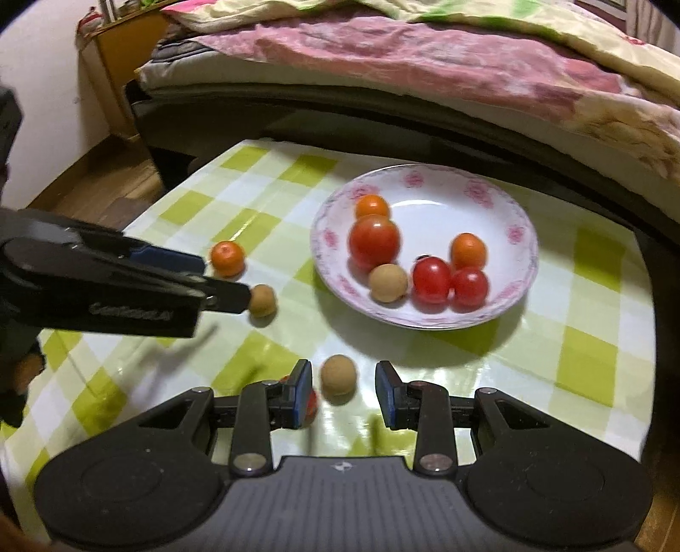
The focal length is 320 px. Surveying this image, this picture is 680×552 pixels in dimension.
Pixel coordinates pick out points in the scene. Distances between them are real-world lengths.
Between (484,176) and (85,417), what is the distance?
1.450 ft

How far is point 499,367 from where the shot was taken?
197mm

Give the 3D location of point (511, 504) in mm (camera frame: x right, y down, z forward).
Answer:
(29, 36, 40)

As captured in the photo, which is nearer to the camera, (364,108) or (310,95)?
(364,108)

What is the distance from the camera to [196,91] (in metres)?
0.47

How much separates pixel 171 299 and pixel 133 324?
0.02m

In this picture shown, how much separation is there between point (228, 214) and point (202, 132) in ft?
1.12

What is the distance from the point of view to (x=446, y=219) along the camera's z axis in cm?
27.3

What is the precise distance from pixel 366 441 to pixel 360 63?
0.32 metres

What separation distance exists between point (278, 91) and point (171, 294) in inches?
15.37

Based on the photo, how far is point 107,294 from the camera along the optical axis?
8.4 centimetres

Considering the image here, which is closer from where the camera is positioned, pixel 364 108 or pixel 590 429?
pixel 590 429

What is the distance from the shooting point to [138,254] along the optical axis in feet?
0.52

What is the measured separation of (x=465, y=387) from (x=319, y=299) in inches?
5.03

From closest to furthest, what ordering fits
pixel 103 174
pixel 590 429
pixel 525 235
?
1. pixel 590 429
2. pixel 525 235
3. pixel 103 174

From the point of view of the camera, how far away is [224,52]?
0.36 m

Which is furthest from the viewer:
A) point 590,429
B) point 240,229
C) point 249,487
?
point 240,229

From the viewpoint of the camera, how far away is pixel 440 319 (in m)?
0.21

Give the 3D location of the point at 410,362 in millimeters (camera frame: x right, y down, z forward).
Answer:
(46, 45, 210)

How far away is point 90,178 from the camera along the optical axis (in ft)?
3.57

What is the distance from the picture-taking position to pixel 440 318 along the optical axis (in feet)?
0.68

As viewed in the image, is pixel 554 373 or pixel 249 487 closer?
pixel 249 487

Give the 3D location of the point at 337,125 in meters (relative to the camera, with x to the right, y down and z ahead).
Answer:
(-0.006, -0.207, 0.347)
